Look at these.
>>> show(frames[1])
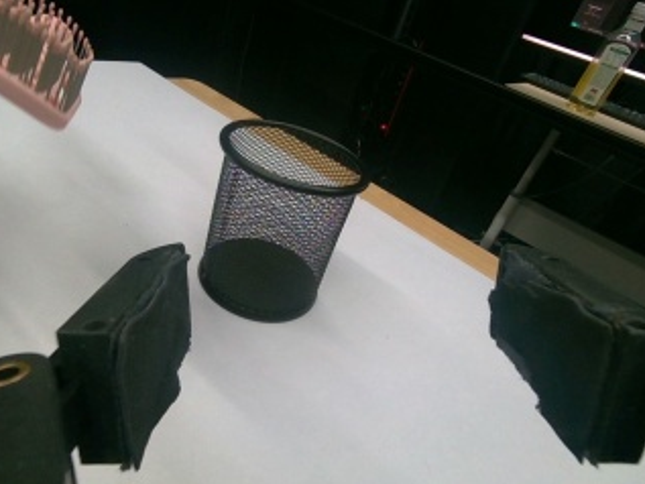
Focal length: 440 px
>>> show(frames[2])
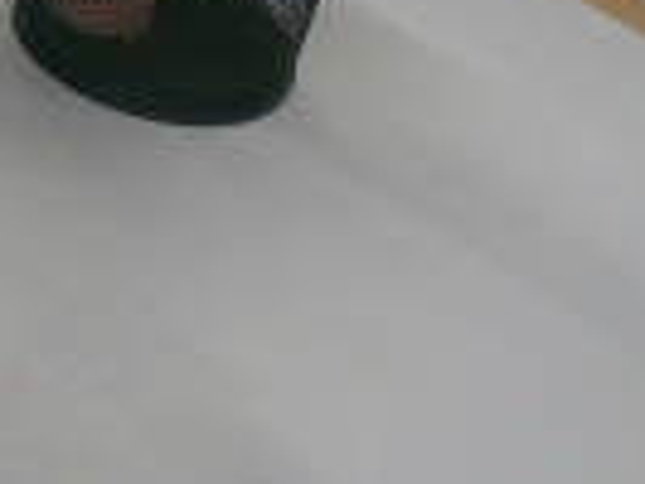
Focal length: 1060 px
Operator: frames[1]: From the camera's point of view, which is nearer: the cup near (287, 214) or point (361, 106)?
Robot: cup near (287, 214)
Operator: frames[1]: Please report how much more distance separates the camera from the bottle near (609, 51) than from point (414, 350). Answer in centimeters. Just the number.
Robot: 75.3
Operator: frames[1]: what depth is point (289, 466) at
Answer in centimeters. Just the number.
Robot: 20.4
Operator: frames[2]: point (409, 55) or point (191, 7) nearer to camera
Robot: point (191, 7)
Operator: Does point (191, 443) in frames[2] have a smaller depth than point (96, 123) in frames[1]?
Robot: yes
